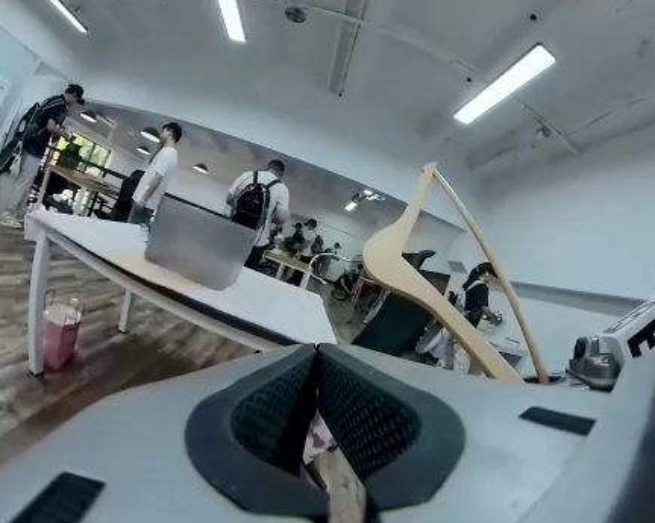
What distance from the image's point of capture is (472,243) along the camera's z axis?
154.97 inches

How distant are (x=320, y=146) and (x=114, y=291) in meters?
3.506

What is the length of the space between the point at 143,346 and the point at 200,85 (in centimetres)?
433.4

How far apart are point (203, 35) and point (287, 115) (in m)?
2.473

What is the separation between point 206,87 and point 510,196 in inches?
228.65

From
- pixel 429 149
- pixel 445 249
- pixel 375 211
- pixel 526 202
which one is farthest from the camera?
pixel 375 211

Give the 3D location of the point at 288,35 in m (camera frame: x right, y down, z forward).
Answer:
(-0.559, -3.447, 2.522)

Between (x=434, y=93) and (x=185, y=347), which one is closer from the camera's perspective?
(x=185, y=347)

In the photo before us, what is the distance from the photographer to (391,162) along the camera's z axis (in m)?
3.692

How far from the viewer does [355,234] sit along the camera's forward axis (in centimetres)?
609.9

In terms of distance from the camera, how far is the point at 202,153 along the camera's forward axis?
16.667 ft

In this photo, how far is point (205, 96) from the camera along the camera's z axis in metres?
3.179

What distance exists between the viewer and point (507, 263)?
3.232 m

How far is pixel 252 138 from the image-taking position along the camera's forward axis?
11.124 feet

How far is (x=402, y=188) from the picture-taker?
12.354 ft

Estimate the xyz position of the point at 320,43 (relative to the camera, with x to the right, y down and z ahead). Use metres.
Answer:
(-0.063, -3.244, 2.551)

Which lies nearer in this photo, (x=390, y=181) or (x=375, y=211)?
(x=390, y=181)

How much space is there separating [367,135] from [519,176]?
9.201ft

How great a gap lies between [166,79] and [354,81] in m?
3.622

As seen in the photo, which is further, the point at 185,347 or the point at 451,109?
the point at 451,109

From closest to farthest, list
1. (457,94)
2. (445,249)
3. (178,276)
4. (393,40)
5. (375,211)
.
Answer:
1. (178,276)
2. (393,40)
3. (457,94)
4. (445,249)
5. (375,211)

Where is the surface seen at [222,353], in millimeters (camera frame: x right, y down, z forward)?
(-909, 829, 1858)

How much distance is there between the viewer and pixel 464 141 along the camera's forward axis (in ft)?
11.562
